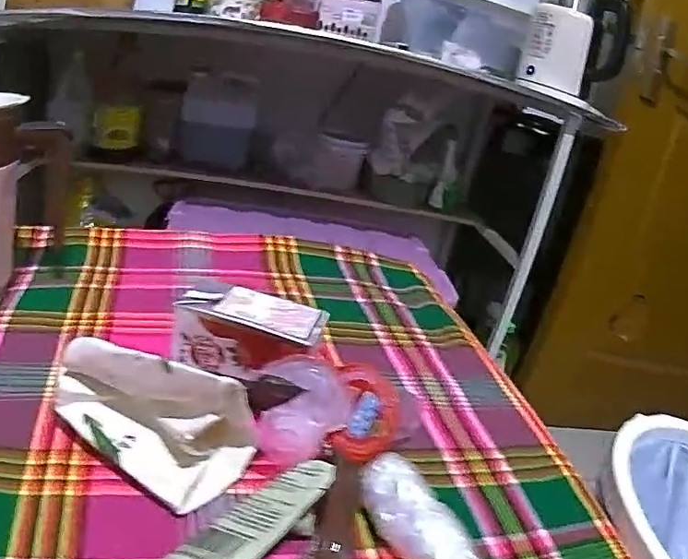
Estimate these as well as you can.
How far away does the spot at pixel x=183, y=53 sit from the point where this was shot? Round it. Tell me briefly.
About 115 cm.
How far away does the spot at pixel x=57, y=87 sit from the point where this was shot? Round it. Tell me briefly.
About 105 cm.
How far away does the spot at pixel x=545, y=41 sit from the point where this was shot? Round it. Tell me briefly.
About 92 cm.
How far away does the spot at pixel x=495, y=314 sit from the point where this was shot? Round it. Tell me briefly.
About 117 cm.
How far away does the spot at pixel x=337, y=16 sit from the point where this was shot? Round it. Tell me briefly.
About 117 cm.
How far away does the spot at pixel x=481, y=255 sit from the point where this was shot? Round it. Tell me briefly.
About 131 cm.
